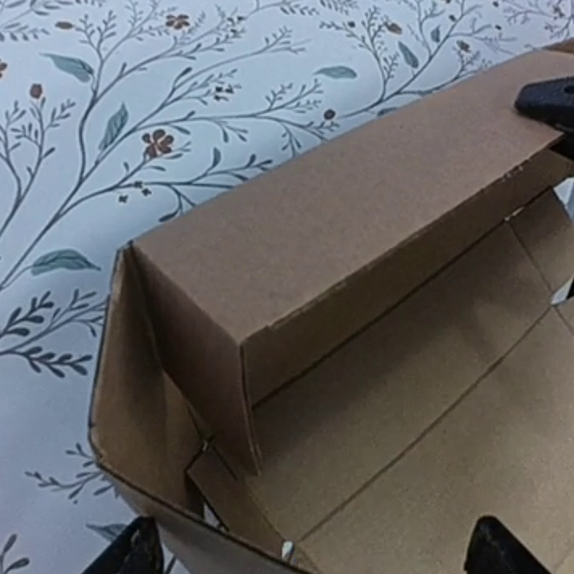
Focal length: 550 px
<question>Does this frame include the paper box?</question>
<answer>Yes</answer>
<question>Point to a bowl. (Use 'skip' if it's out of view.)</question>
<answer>skip</answer>
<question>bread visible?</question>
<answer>No</answer>
